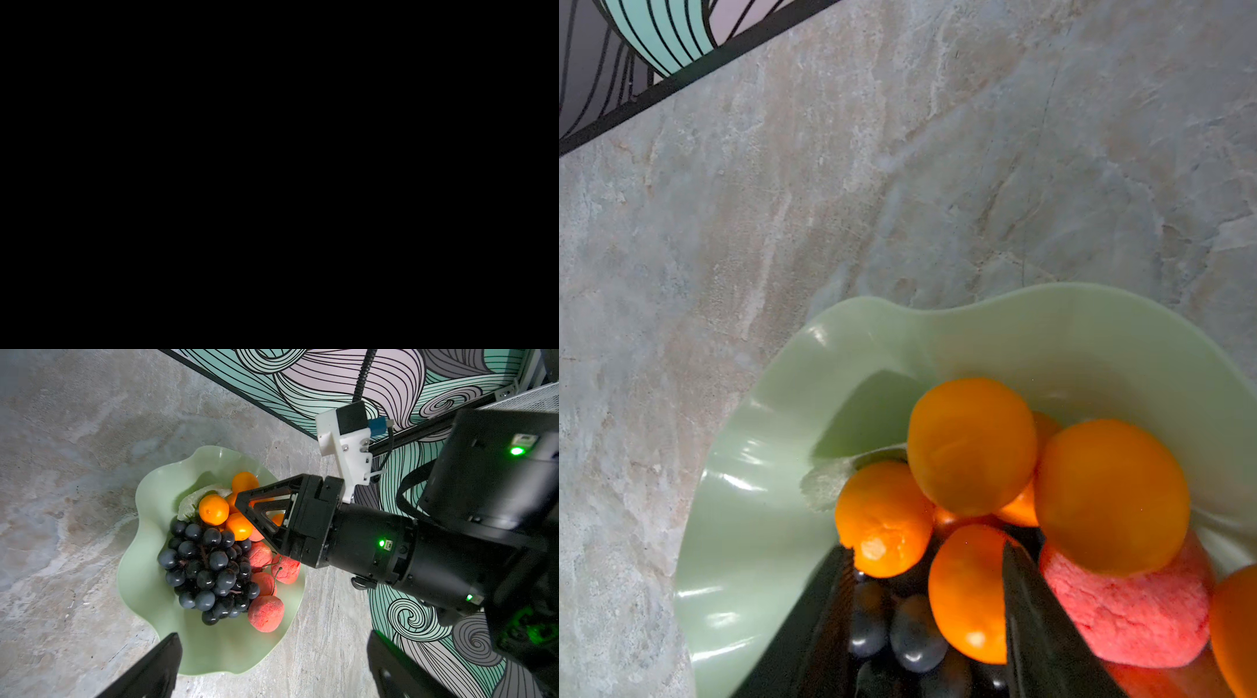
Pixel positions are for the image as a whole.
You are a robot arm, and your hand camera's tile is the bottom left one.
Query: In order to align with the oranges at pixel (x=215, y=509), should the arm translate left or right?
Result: left
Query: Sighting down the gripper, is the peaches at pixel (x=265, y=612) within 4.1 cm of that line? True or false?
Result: False
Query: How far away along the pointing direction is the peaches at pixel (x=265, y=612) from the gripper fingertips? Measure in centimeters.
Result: 9.2
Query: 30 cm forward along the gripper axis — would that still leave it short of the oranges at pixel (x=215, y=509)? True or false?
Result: False
